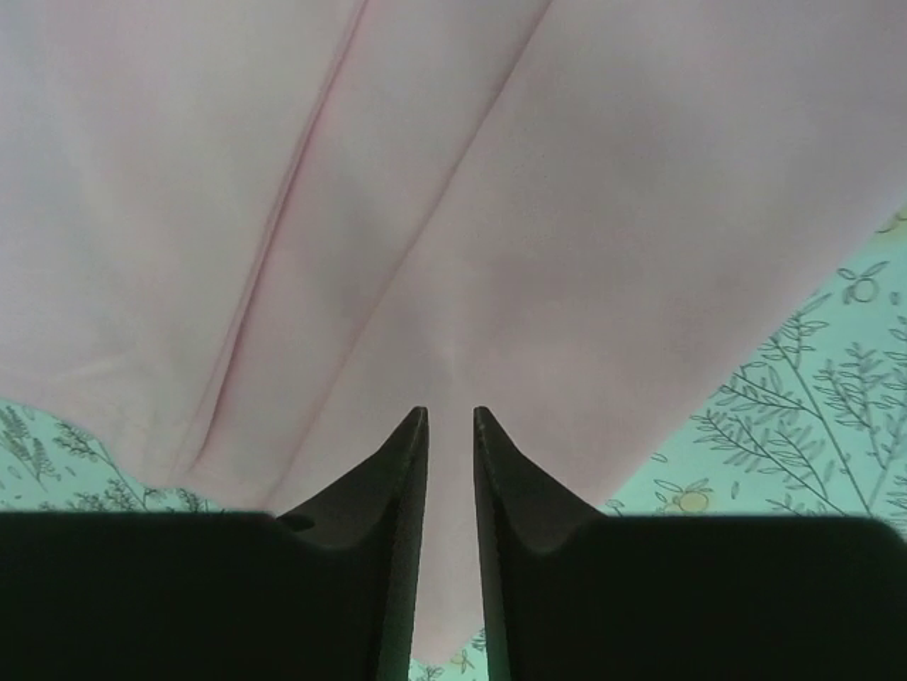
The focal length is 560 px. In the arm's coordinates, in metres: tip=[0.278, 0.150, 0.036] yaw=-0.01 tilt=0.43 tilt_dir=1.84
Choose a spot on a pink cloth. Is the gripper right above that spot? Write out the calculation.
Pink cloth: at (294, 220)
Spot straight below the gripper: (462, 362)
Offset right in the picture ≈ -0.050 m
Offset up in the picture ≈ 0.044 m
Picture right, in the arm's axes = (cos(yaw), sin(yaw)) = (cos(-0.01), sin(-0.01)) = (1.000, -0.010)
Picture up, in the arm's axes = (-sin(yaw), cos(yaw)) = (0.010, 1.000)
Move = offset right × picture right + offset up × picture up = -0.050 × (1.000, -0.010) + 0.044 × (0.010, 1.000) = (-0.050, 0.044) m
Goal = tip + move = (0.278, 0.150) + (-0.050, 0.044) = (0.228, 0.194) m
Length of the move = √((-0.050)² + 0.044²) = 0.067 m
Lined up (within 0.02 m)? 0.067 ≥ 0.02, so no
